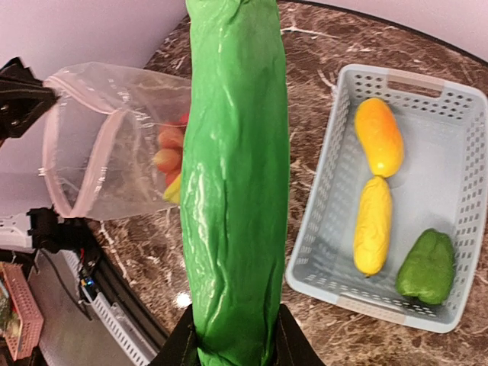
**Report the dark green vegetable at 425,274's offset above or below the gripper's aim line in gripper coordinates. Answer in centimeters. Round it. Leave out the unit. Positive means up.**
-10

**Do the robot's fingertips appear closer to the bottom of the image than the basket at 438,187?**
yes

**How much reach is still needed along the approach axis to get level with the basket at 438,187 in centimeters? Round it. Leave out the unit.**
20

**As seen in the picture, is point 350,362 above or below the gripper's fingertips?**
below

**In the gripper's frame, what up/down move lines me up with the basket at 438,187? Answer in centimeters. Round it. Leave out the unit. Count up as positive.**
-4

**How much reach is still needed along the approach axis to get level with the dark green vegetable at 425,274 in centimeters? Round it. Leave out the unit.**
10

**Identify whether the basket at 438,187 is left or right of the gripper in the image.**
right

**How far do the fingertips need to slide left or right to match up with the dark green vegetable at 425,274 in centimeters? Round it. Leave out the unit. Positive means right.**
21

